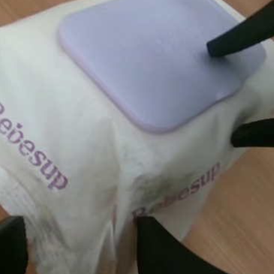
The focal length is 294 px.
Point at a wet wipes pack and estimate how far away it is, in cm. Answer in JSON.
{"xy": [17, 100], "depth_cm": 11.4}
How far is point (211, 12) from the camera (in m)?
0.16
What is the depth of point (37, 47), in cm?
11.9
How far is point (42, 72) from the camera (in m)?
0.12
